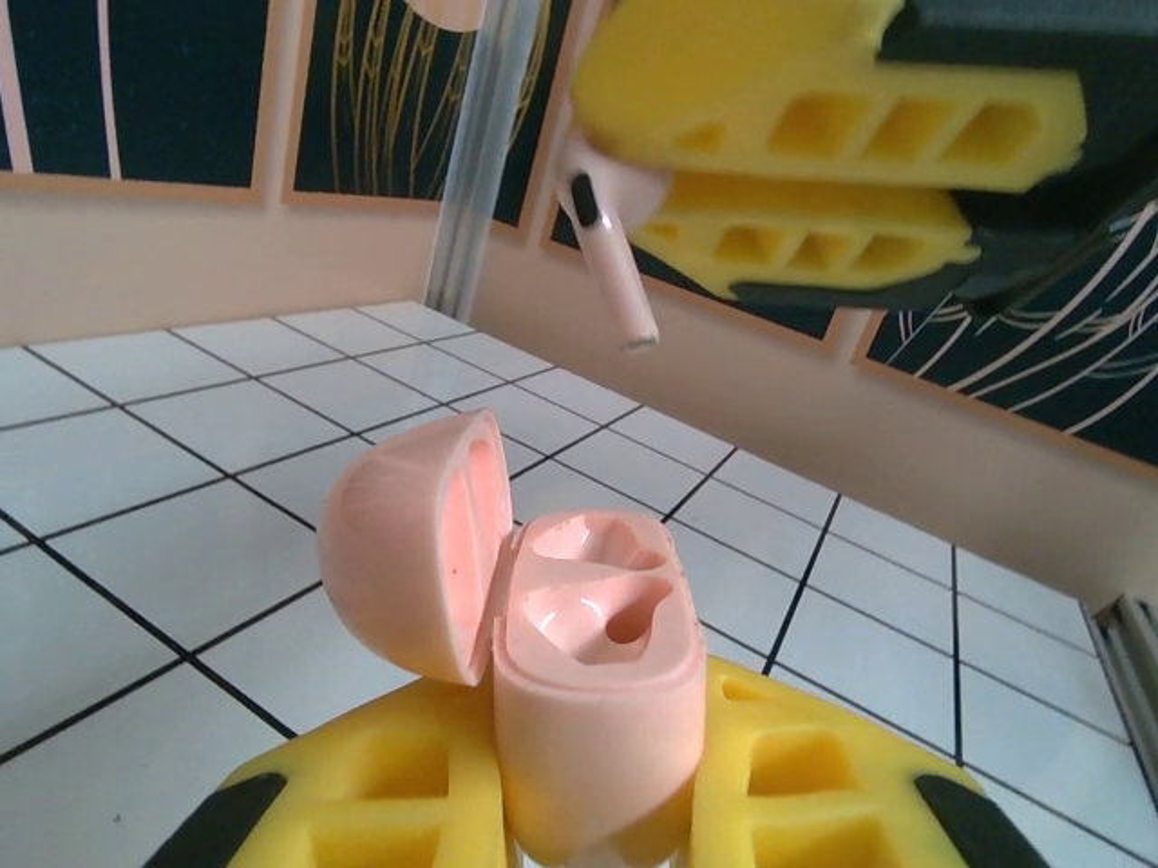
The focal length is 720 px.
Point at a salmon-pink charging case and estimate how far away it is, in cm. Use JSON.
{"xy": [576, 597], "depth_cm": 7.5}
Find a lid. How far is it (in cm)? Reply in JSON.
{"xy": [417, 525], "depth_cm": 6.4}
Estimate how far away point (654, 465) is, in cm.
57.9
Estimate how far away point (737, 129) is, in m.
0.089
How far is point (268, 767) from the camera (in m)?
0.065
